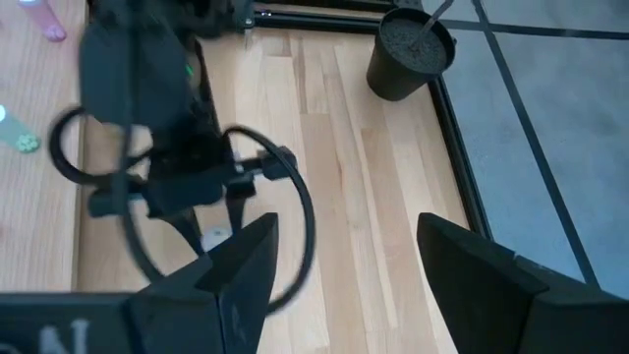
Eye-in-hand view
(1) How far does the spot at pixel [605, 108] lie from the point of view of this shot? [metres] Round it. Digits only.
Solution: 2.06
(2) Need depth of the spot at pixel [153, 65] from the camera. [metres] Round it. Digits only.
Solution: 0.18
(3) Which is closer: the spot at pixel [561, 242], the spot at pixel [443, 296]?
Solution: spot at pixel [443, 296]
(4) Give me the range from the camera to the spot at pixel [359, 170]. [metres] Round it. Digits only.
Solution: 0.48
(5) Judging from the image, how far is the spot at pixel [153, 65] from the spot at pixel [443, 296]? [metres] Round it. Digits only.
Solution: 0.19
